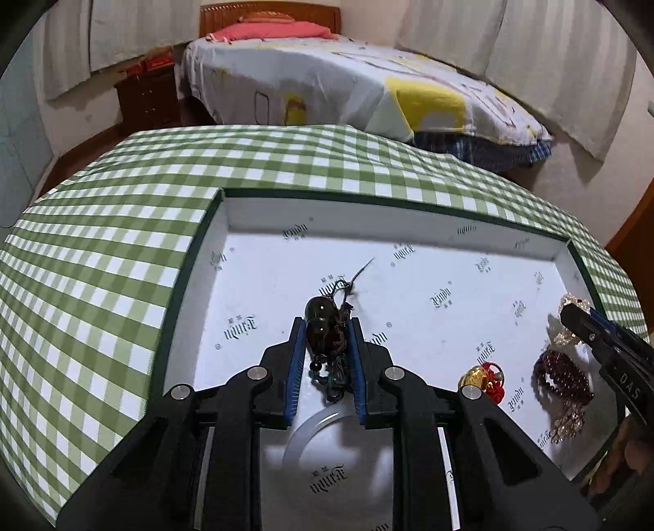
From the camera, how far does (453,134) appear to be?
39.4 cm

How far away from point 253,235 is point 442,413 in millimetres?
145

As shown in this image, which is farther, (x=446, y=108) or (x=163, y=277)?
(x=446, y=108)

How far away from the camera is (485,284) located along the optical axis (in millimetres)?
159

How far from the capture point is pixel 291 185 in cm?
19.9

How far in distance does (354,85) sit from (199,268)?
1.149 feet

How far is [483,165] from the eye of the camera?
59.1 centimetres

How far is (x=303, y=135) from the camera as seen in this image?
10.18 inches

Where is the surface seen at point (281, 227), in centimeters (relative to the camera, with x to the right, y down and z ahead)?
(-3.0, -2.4, 16.2)

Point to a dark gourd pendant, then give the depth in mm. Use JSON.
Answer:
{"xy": [321, 315], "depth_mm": 116}

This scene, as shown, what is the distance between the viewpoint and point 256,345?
119 mm

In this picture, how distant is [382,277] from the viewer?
15.3cm

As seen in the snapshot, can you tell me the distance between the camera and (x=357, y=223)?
0.528 feet

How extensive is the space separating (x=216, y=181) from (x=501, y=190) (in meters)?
0.374

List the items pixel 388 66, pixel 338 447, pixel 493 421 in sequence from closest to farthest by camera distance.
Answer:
pixel 493 421 < pixel 338 447 < pixel 388 66

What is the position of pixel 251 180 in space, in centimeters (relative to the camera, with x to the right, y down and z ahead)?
(-6.4, -7.0, 19.8)

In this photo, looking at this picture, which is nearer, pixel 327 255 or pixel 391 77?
pixel 327 255

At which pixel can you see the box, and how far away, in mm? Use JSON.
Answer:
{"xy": [192, 262], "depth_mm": 111}

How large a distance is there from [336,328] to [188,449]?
82mm
